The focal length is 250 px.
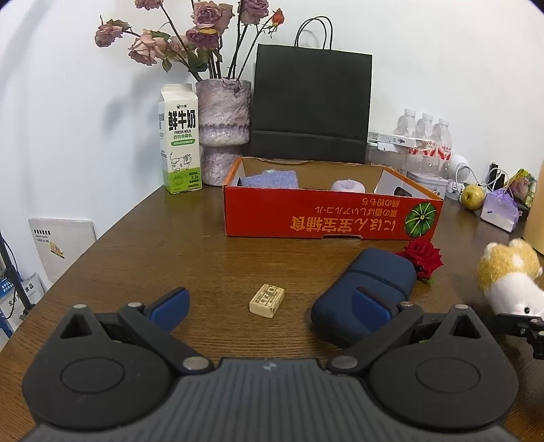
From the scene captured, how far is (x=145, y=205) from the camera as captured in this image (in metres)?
0.44

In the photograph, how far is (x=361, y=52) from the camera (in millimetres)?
518

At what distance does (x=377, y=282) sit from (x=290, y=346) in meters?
0.10

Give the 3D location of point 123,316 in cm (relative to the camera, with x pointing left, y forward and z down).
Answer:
(5.5, 7.9, 3.4)

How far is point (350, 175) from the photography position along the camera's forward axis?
0.53m

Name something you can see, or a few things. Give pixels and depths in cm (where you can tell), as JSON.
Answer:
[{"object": "box", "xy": [332, 218], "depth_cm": 33.1}, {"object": "folded lilac cloth", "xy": [272, 179], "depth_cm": 42.8}, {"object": "red rose", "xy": [423, 257], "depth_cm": 25.7}, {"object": "table", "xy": [170, 245], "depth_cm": 31.7}, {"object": "pale scrunchie", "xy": [349, 185]}, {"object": "navy case", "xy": [366, 292], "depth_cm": 12.4}]

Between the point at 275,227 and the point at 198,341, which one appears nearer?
the point at 198,341

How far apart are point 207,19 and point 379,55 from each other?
454 millimetres

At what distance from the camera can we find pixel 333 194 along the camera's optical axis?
315mm

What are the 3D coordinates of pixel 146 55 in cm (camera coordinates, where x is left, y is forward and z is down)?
(22.0, 33.2, -30.3)

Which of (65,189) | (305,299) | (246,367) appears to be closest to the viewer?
(246,367)

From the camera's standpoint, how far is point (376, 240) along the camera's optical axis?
351mm

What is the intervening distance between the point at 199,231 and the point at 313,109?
347 millimetres

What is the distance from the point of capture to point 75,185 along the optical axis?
667mm

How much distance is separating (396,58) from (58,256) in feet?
4.53

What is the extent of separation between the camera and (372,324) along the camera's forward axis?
4.35 inches

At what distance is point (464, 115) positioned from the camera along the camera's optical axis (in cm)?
56.3

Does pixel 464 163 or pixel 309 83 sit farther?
pixel 464 163
